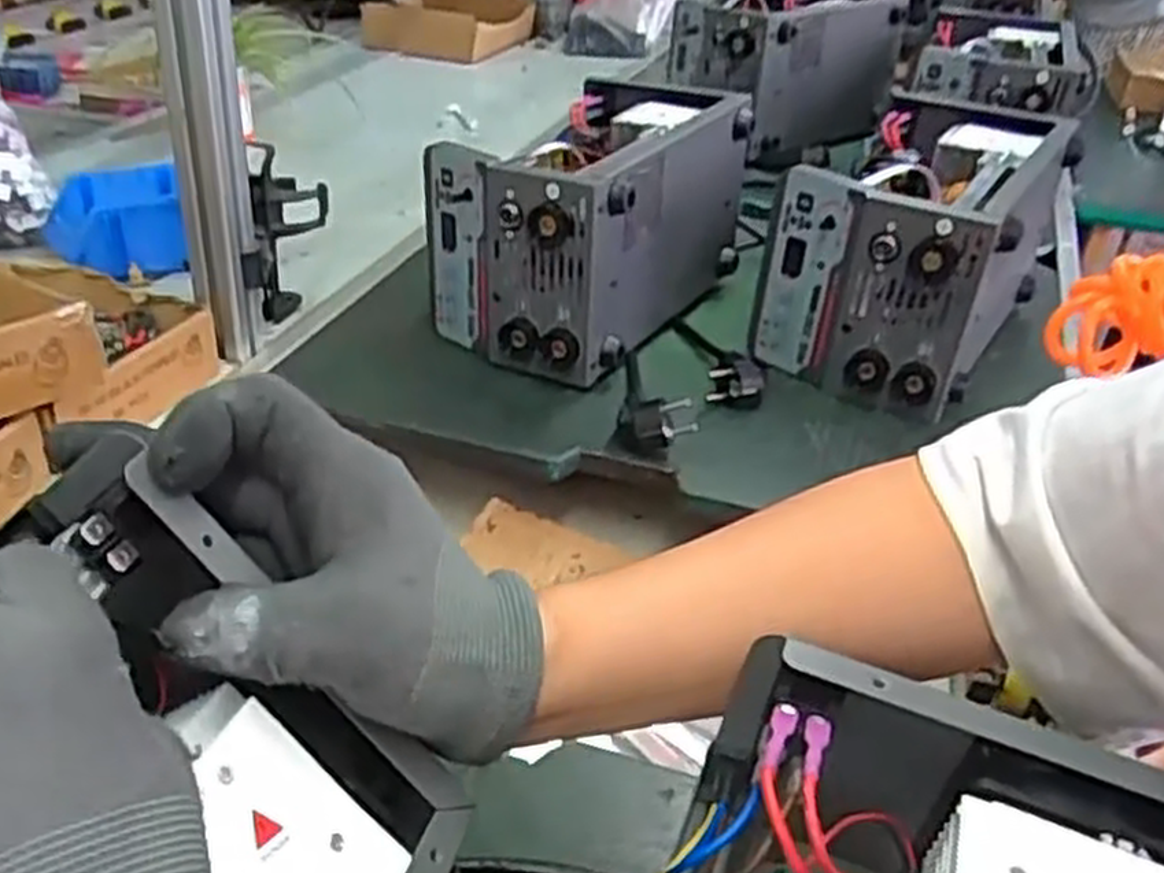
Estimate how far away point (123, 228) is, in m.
0.959
